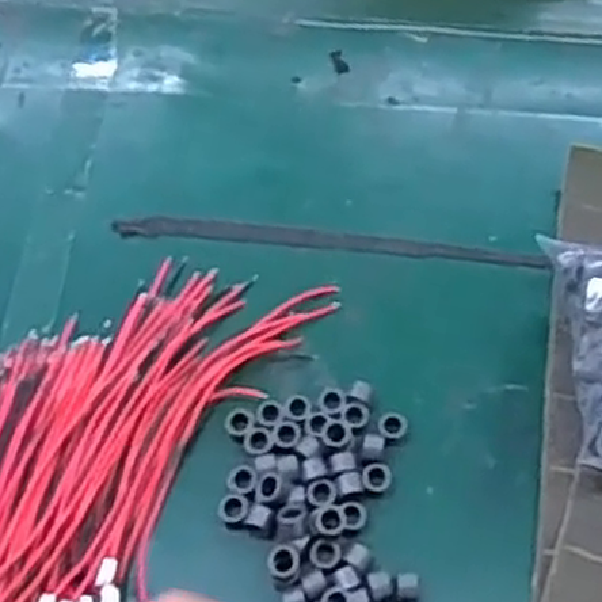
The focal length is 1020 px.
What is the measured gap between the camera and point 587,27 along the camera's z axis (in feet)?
1.616

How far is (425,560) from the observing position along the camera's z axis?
0.368 meters

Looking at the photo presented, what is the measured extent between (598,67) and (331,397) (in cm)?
21.7

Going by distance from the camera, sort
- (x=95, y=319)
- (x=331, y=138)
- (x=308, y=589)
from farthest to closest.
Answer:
(x=331, y=138) > (x=95, y=319) > (x=308, y=589)

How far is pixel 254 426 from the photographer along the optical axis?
15.23 inches

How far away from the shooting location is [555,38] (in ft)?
1.595

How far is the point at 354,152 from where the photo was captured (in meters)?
0.453

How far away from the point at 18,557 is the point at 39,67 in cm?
22.7

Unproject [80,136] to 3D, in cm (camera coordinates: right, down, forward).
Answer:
(-9.7, -7.4, 46.1)

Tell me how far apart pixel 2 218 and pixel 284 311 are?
0.124 m

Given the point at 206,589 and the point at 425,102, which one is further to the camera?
the point at 425,102

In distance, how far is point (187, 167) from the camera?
0.451m

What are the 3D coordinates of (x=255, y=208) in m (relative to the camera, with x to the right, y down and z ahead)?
(-0.019, -0.040, 0.441)

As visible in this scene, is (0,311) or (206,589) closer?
(206,589)

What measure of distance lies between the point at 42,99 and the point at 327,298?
0.165 m

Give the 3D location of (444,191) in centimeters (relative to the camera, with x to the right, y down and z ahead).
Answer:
(6.3, -4.8, 44.5)

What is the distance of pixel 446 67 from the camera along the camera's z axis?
476 millimetres

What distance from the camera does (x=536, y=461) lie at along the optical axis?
383 mm

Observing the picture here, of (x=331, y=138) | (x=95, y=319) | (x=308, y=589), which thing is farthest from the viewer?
(x=331, y=138)

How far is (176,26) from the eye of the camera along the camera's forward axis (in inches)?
19.30

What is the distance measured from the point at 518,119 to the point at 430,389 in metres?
0.143

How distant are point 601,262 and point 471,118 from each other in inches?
4.51
